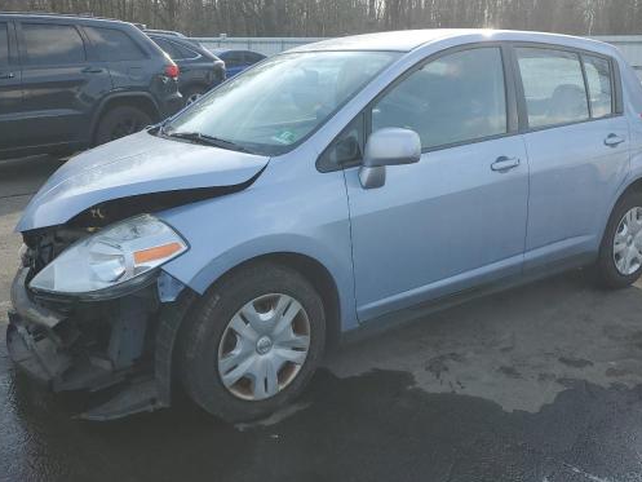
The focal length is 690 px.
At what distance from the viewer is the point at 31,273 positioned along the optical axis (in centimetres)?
332

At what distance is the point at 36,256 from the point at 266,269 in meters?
1.18

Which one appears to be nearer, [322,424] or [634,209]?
[322,424]

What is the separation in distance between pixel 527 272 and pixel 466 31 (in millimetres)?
1461

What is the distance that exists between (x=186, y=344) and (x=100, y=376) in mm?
393

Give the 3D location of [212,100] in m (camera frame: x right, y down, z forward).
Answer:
(-0.68, -0.88, 4.31)

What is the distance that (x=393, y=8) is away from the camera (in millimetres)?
34189

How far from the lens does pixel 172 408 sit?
3224 millimetres

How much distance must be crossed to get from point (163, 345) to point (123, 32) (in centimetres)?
671

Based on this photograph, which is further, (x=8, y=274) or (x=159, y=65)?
(x=159, y=65)

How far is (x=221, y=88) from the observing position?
4.44 metres

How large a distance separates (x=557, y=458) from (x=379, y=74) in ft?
6.44

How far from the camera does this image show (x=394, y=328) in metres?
3.80

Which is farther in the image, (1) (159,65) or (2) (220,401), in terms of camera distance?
(1) (159,65)

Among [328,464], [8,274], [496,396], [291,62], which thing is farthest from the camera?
[8,274]

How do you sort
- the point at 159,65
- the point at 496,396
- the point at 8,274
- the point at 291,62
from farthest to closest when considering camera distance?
1. the point at 159,65
2. the point at 8,274
3. the point at 291,62
4. the point at 496,396

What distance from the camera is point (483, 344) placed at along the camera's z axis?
3951 mm

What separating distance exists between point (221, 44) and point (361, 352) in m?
24.3

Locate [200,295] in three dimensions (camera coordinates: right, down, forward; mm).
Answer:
(-491, 221, 2825)

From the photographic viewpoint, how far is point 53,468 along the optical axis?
282cm

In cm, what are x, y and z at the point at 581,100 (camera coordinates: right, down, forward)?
(167, -90, 441)

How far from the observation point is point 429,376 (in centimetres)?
358

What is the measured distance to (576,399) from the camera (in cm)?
338
